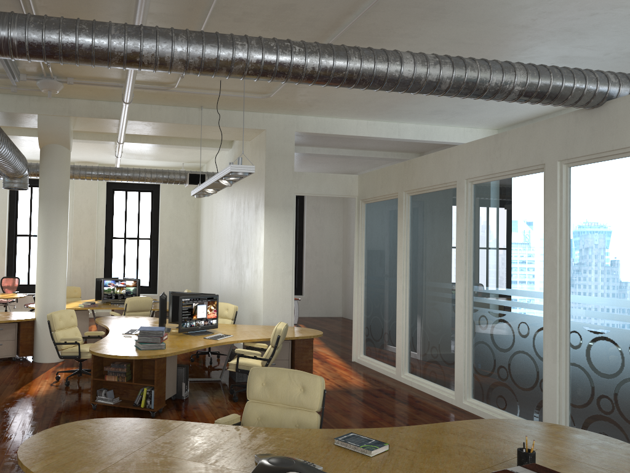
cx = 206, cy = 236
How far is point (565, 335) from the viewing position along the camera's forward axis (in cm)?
553

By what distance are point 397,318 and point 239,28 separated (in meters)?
5.11

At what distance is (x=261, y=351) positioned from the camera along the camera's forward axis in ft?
26.4

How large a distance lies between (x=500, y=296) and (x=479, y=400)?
1.36m

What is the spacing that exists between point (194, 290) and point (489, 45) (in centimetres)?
1131

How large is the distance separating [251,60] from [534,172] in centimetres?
367

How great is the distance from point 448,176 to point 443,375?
2.72 m

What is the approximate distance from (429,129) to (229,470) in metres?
9.06

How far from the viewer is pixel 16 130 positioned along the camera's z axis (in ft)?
37.8

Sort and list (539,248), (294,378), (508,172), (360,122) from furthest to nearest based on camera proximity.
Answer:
(360,122) > (508,172) > (539,248) > (294,378)

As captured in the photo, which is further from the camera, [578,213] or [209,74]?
[578,213]

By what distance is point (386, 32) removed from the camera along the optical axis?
615 cm

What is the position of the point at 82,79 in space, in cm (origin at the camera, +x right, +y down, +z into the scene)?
(-182, -232, 806)

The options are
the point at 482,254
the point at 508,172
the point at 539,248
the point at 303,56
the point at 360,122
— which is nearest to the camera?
the point at 303,56

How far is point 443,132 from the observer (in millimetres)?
10385

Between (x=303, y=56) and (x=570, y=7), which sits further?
(x=570, y=7)

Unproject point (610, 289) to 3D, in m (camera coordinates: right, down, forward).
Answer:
(3.77, 0.49, 5.08)

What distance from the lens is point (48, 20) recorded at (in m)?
4.13

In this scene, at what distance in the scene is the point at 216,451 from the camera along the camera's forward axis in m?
3.23

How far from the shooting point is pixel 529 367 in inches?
237

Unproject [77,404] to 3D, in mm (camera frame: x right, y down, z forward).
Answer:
(-1586, 2082, 6752)

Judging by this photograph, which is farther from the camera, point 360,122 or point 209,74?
point 360,122

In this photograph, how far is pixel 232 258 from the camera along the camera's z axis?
470 inches
